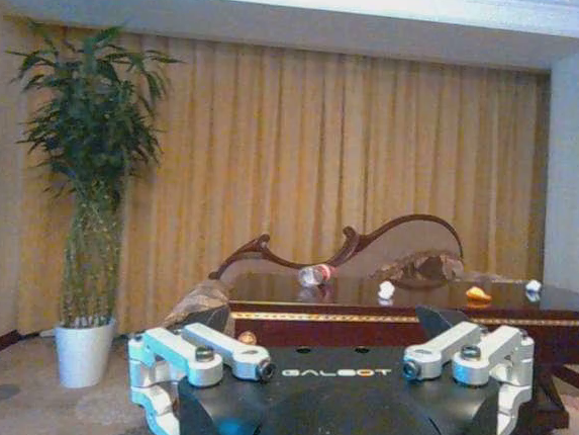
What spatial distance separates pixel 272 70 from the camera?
123.98 inches

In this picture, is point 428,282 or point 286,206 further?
point 286,206

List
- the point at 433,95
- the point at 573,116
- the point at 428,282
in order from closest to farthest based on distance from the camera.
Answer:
the point at 428,282
the point at 573,116
the point at 433,95

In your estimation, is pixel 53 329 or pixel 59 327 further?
pixel 53 329

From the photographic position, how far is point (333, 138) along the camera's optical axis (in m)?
3.161

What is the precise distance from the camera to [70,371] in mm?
2288

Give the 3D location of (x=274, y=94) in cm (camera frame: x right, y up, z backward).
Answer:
(-11.7, 96.9, -314.9)

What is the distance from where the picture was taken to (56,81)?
2.216m

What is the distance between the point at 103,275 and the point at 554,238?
3118mm

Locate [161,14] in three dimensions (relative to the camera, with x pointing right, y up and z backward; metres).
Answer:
(-0.838, 1.328, -2.629)

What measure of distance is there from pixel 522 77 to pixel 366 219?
184.8 centimetres

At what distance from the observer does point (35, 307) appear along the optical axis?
3.022m

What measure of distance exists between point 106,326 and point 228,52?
216.5 centimetres

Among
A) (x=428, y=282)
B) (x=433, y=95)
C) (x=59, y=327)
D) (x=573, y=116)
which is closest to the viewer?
(x=428, y=282)

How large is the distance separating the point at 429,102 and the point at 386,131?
0.451 metres

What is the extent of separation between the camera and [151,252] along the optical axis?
3.055 meters

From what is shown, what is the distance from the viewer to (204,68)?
10.212 ft

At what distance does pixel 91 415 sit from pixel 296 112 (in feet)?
7.865

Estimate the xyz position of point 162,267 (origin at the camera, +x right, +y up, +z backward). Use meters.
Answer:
(-0.976, -0.385, -3.089)

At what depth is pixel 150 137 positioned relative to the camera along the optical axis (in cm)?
253.6

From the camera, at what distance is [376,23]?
2521 millimetres

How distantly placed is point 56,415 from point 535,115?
400.7 cm

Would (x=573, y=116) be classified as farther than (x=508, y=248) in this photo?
No
